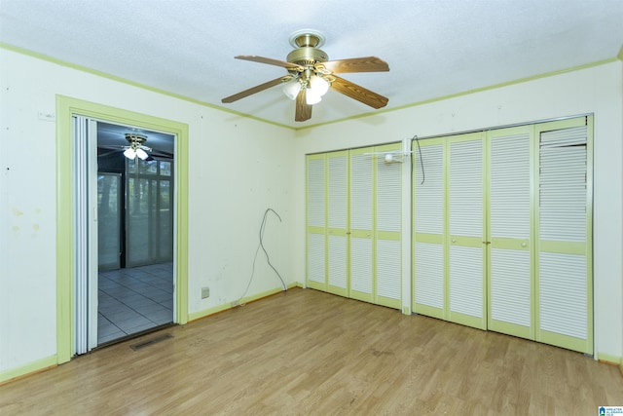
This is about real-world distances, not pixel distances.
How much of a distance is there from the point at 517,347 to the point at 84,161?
430 cm

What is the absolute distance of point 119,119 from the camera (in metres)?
2.78

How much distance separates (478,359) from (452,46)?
255 centimetres

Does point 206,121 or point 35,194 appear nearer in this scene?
point 35,194

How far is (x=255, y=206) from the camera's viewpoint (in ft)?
13.4

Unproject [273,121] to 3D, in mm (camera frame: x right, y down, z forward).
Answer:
(-555, -1250, 4227)

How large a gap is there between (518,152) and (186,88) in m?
3.38

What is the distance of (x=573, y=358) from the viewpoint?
8.25 ft

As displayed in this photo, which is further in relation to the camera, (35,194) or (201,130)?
(201,130)

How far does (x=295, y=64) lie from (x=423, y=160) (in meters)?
2.14

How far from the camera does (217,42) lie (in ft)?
7.00

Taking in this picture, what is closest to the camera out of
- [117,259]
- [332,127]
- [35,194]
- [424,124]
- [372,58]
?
[372,58]

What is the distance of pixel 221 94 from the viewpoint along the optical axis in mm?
3154

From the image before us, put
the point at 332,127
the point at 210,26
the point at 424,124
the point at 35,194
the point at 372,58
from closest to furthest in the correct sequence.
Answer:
the point at 372,58 → the point at 210,26 → the point at 35,194 → the point at 424,124 → the point at 332,127

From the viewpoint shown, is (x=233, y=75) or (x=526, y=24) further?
(x=233, y=75)

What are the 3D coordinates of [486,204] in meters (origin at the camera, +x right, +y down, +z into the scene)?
(1.82, -0.04, 3.05)

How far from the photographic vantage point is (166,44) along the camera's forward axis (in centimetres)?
217

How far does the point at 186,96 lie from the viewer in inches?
128

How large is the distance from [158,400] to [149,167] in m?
5.36

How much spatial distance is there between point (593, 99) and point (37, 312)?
16.1ft

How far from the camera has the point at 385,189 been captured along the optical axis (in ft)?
12.3

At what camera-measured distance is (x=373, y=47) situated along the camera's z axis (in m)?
2.20

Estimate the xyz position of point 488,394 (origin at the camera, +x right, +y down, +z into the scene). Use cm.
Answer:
(124, 131, 206)
